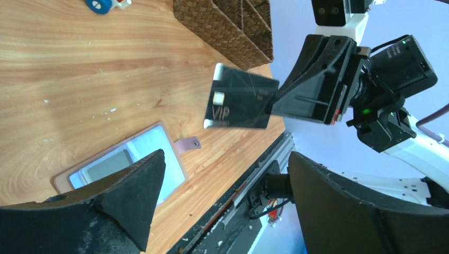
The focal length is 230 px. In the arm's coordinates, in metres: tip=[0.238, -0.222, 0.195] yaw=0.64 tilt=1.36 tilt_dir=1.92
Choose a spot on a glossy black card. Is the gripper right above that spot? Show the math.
Glossy black card: pixel (243, 91)
Where the gripper would land: (92, 174)
Gap right in the picture ≈ 0.041 m
Gap up in the picture ≈ 0.069 m
Picture right, in the arm's axes = (cos(yaw), sin(yaw)) = (cos(0.64), sin(0.64)) = (0.802, 0.597)
Picture up, in the arm's axes = (-sin(yaw), cos(yaw)) = (-0.597, 0.802)
Move = gap right × picture right + gap up × picture up = 0.041 × (0.802, 0.597) + 0.069 × (-0.597, 0.802) = (-0.008, 0.080) m
New position = tip + move = (0.238, -0.222) + (-0.008, 0.080) = (0.230, -0.142) m
Distance to move = √((-0.008)² + 0.080²) = 0.080 m
Lined up (within 0.02 m)? 0.080 ≥ 0.02, so no
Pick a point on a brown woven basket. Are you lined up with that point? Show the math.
Brown woven basket: pixel (230, 22)
Where the gripper would land: (92, 174)
Gap right in the picture ≈ 0.149 m
Gap up in the picture ≈ 0.282 m
Picture right, in the arm's axes = (cos(yaw), sin(yaw)) = (cos(0.64), sin(0.64)) = (0.802, 0.597)
Picture up, in the arm's axes = (-sin(yaw), cos(yaw)) = (-0.597, 0.802)
Move = gap right × picture right + gap up × picture up = 0.149 × (0.802, 0.597) + 0.282 × (-0.597, 0.802) = (-0.049, 0.315) m
New position = tip + move = (0.238, -0.222) + (-0.049, 0.315) = (0.189, 0.093) m
Distance to move = √((-0.049)² + 0.315²) = 0.319 m
Lined up (within 0.02 m)? 0.319 ≥ 0.02, so no
